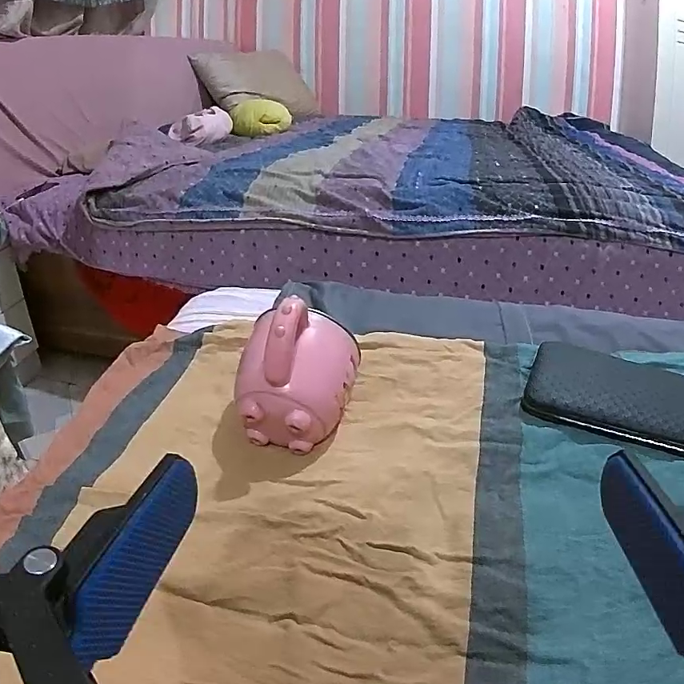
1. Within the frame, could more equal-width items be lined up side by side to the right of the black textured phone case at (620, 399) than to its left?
no
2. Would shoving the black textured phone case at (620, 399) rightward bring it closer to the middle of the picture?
no
